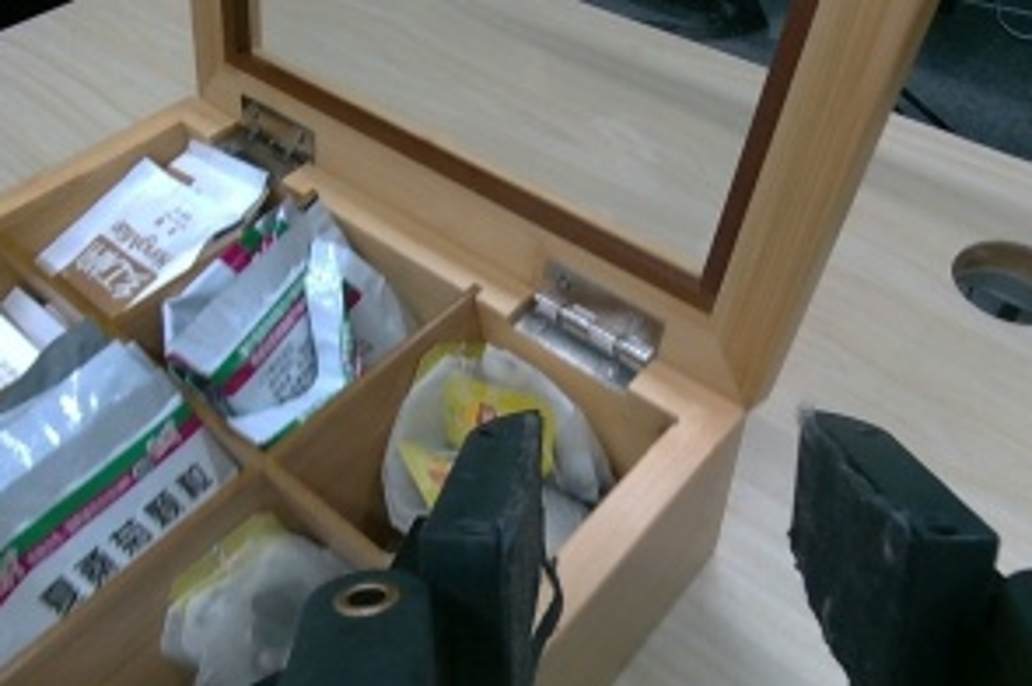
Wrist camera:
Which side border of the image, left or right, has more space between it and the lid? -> Left.
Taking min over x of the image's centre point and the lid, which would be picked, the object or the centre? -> The centre.
